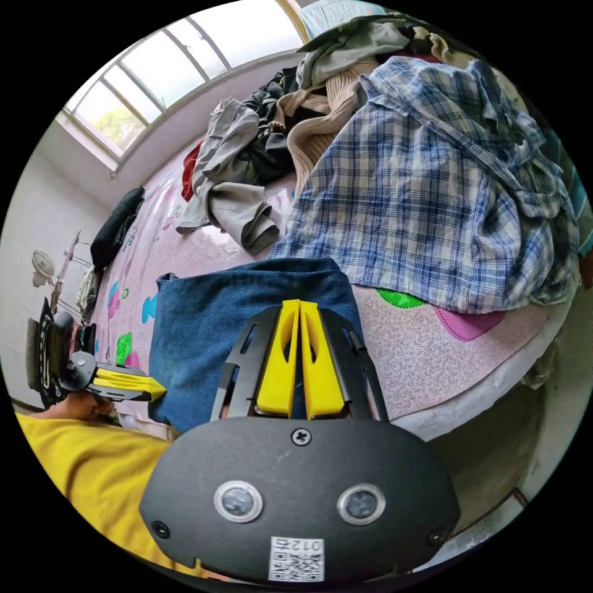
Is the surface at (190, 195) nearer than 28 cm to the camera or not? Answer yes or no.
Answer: No.
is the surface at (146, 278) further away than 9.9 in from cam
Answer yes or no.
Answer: Yes.
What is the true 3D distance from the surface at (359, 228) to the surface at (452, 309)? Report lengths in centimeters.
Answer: 21.0
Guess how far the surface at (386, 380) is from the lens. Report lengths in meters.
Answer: 0.215
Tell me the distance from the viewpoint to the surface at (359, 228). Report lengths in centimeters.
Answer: 28.8
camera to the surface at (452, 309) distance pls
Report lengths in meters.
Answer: 0.203
